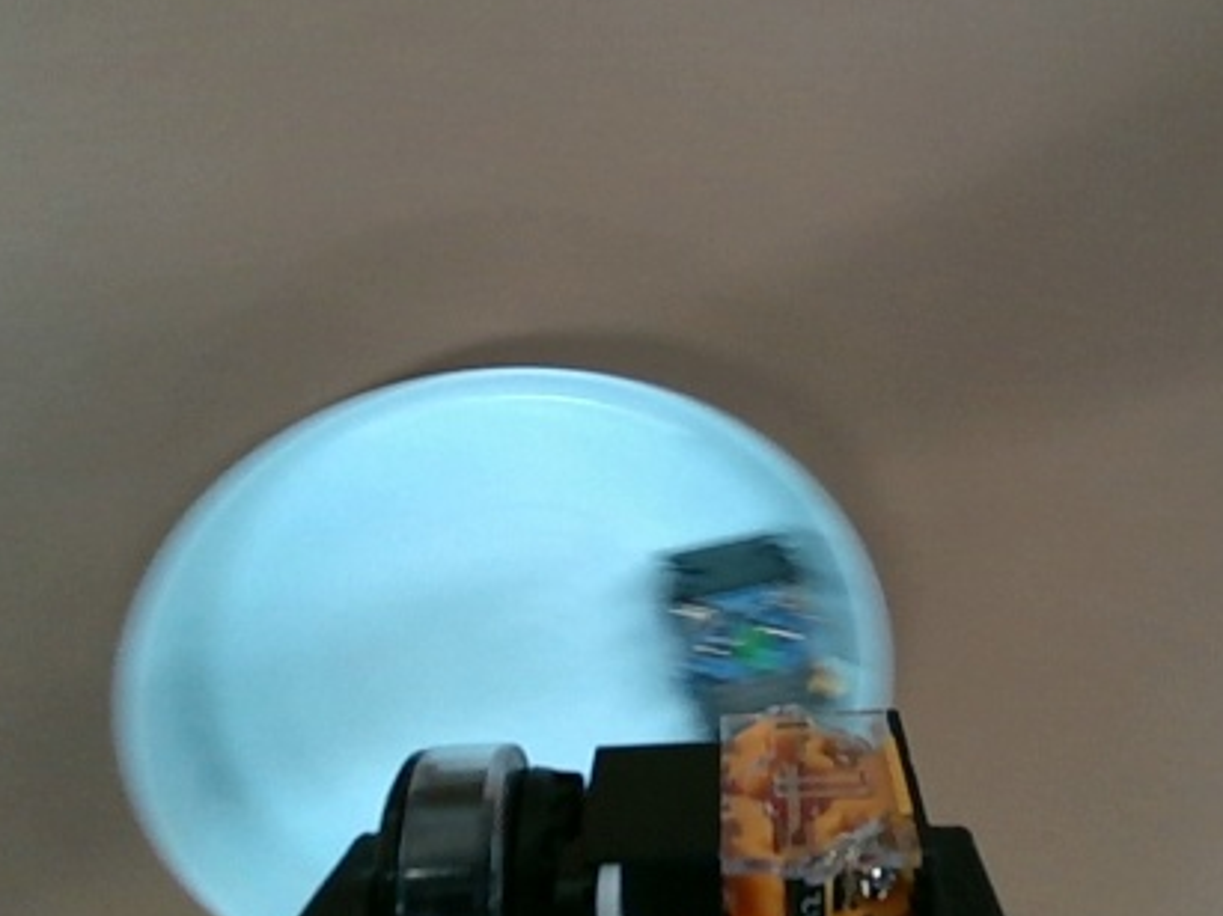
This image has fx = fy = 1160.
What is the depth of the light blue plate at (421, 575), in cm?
27.2
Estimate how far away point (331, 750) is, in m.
0.295
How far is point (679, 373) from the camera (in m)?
0.283
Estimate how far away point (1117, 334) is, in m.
0.304
